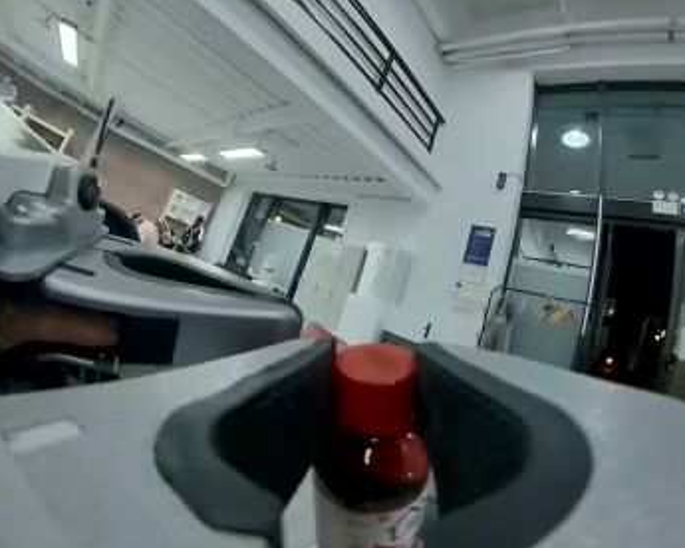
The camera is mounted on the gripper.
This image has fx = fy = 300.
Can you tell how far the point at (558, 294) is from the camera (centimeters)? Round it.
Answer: 298 cm
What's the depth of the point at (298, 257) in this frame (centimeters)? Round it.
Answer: 547 cm
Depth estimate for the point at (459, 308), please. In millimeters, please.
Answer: 3399 mm
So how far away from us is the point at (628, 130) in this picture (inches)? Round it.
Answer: 100 in
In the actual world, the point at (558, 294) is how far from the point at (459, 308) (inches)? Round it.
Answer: 46 in
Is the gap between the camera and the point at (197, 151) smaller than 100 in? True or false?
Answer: false
